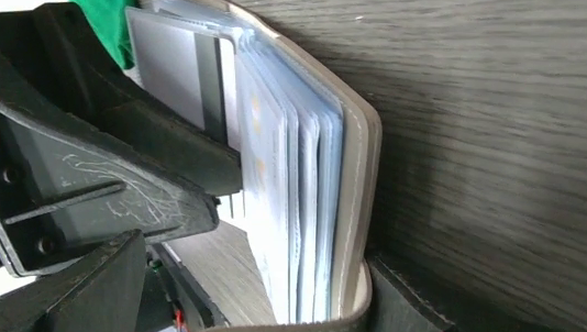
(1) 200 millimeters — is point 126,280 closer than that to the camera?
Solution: yes
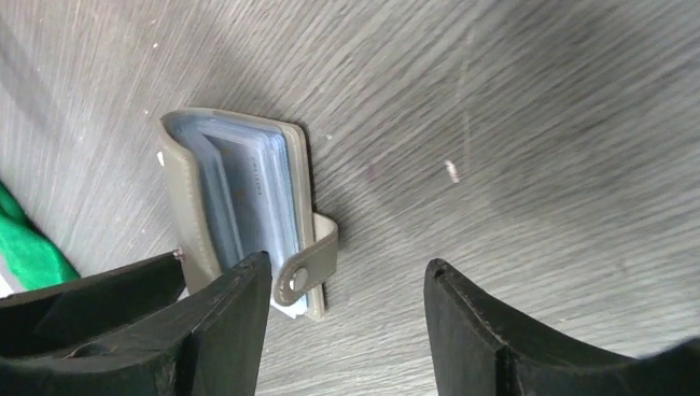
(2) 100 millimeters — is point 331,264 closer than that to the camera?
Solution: no
